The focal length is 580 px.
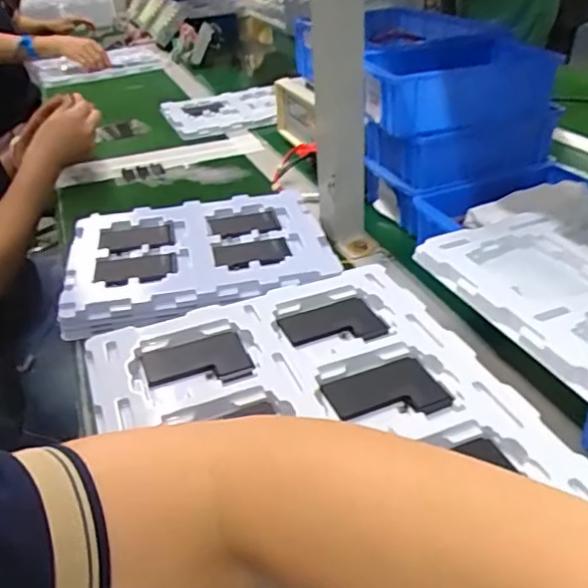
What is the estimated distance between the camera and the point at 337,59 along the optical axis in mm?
705

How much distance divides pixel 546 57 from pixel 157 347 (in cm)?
49.7

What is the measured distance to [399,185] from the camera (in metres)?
0.665

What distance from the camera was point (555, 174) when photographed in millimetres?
689

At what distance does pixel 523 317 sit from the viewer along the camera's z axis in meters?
0.426

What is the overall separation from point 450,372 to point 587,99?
0.850 meters

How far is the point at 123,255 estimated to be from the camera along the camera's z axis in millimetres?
632

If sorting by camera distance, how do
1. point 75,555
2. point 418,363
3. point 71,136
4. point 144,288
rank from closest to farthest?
point 75,555
point 418,363
point 144,288
point 71,136

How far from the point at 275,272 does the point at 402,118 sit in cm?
20.6

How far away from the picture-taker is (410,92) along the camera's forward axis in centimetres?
57.8

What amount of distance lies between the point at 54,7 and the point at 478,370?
104.43 inches

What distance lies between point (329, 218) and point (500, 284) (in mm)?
253

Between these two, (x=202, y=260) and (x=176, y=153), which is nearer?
(x=202, y=260)

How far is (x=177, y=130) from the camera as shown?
3.507ft

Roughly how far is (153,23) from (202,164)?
112.3 cm

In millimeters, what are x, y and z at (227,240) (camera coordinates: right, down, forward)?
(-74, -59, 649)

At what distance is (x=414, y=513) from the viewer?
207mm

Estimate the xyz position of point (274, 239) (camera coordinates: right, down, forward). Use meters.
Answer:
(-0.022, -0.061, 0.655)

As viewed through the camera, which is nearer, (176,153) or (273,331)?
(273,331)

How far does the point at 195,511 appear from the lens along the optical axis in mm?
213

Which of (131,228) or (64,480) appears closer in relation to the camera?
(64,480)

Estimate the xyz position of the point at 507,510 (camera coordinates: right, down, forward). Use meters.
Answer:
(0.074, 0.075, 0.204)

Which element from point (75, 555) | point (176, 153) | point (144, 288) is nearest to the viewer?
point (75, 555)
